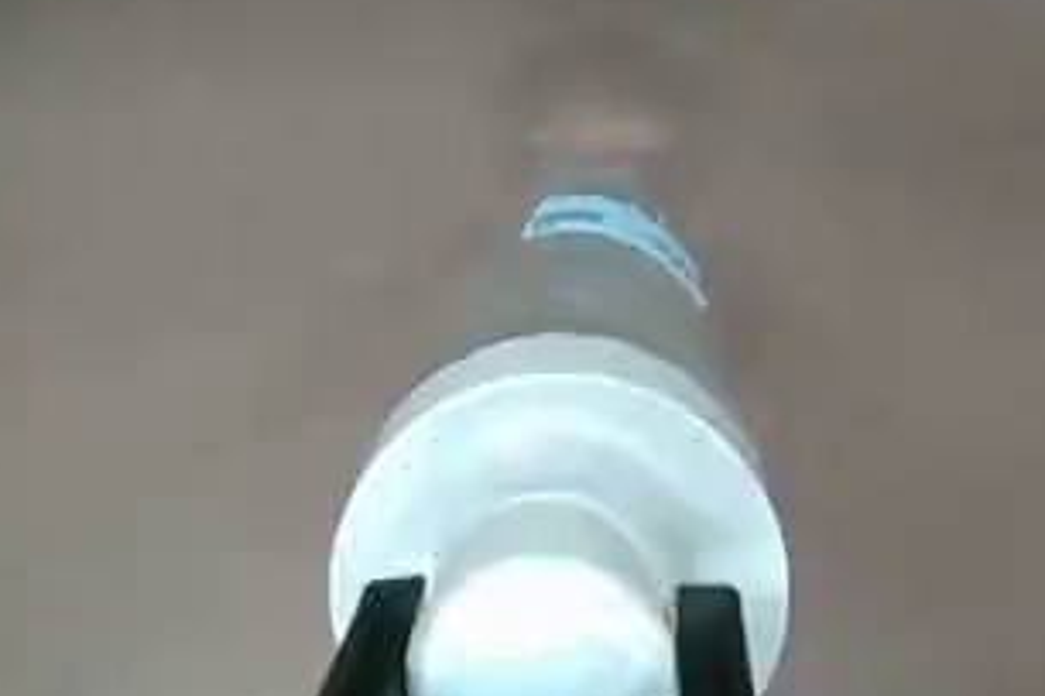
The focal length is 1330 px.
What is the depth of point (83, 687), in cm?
43.6
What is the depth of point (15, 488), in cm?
42.8
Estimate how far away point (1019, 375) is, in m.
0.44
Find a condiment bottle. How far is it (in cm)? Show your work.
Position in the image: (563, 461)
Endpoints: (375, 449), (775, 661)
Apparent size = √((775 - 375)² + (661 - 449)²) = 453 px
Real size ≈ 6.0 cm
Depth = focal length × real size / apparent size = 1330 × 6.0 / 453 = 17.6 cm
